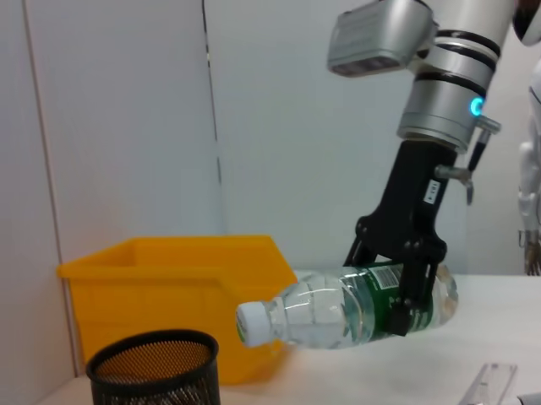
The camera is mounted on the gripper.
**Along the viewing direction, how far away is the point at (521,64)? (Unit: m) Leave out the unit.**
2.157

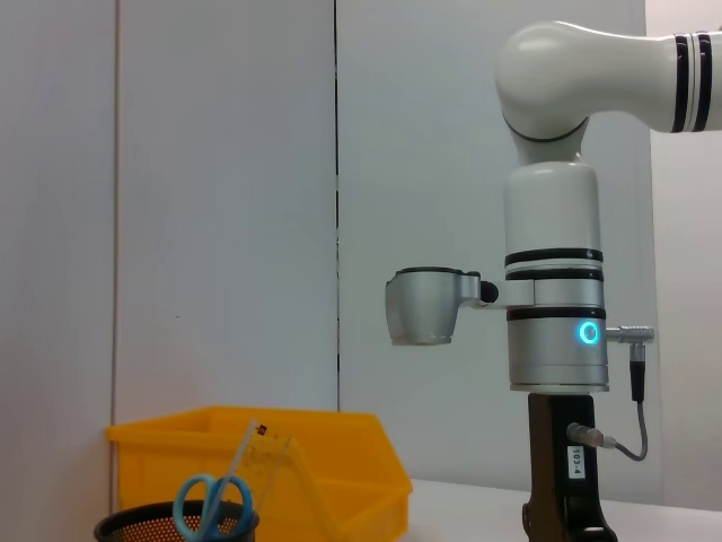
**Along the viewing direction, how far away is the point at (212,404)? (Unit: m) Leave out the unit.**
0.697

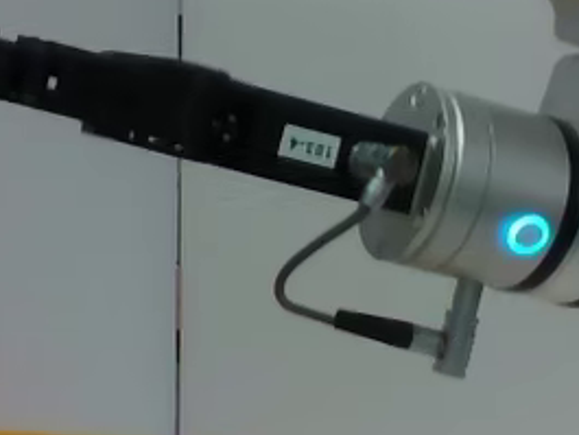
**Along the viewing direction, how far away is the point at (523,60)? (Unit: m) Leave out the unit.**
0.859

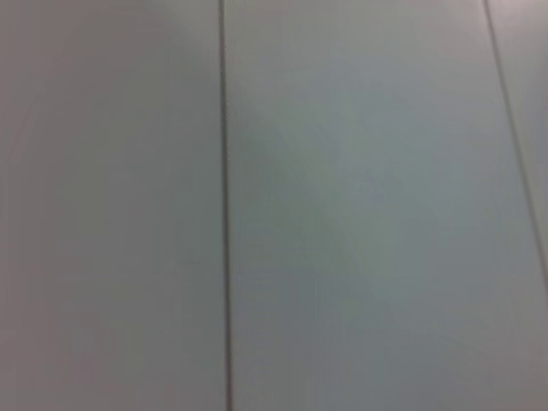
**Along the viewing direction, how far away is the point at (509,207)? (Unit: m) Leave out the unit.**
0.673

